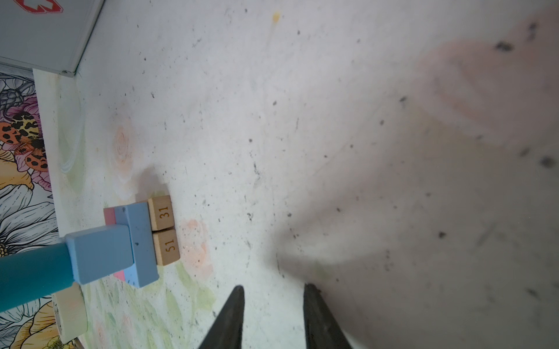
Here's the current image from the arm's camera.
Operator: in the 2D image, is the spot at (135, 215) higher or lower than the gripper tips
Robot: Higher.
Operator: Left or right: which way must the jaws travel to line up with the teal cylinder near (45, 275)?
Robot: Left.
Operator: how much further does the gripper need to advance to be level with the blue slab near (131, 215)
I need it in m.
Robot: 0.062 meters.
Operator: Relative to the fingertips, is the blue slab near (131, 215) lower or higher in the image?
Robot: Higher.
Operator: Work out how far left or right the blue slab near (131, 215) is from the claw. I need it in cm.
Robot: Left by 10.6 centimeters.
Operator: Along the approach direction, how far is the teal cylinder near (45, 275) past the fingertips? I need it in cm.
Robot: 2.6 centimeters.
